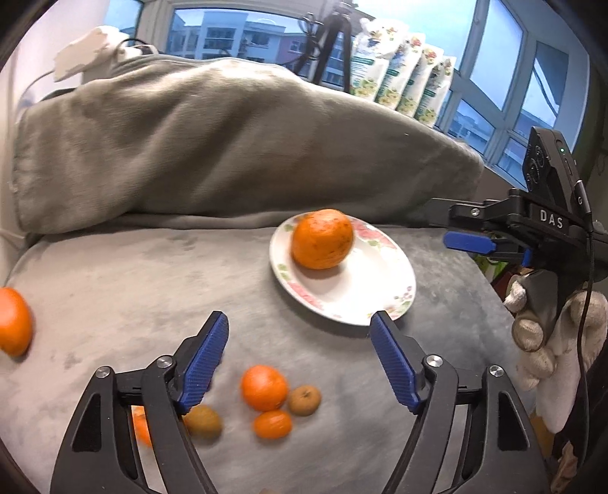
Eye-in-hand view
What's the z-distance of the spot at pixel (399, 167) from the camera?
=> 32.7 centimeters
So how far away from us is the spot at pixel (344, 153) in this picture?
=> 28.4 centimeters
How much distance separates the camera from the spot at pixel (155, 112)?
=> 17.5 centimeters
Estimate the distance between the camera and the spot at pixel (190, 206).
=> 27.8 centimeters
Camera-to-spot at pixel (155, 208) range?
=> 26.2 centimeters
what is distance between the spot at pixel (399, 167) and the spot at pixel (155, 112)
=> 34.3 centimeters
